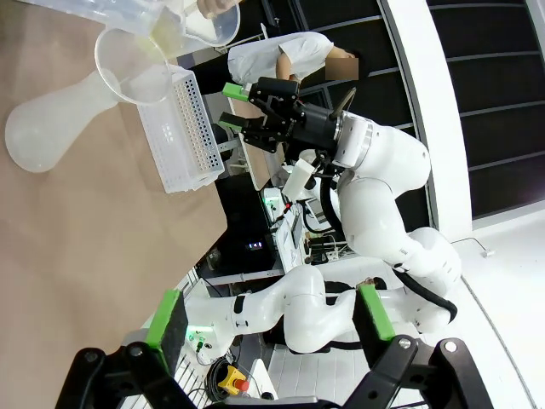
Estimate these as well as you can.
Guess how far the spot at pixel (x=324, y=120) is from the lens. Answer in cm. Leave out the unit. 42.4
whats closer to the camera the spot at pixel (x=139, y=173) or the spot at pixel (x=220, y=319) spot at pixel (x=139, y=173)
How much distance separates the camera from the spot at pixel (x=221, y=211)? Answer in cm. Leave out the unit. 91.8
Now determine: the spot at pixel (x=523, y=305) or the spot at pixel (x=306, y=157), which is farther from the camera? spot at pixel (x=523, y=305)
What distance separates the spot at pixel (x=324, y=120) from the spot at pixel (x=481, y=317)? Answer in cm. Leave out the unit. 348.7
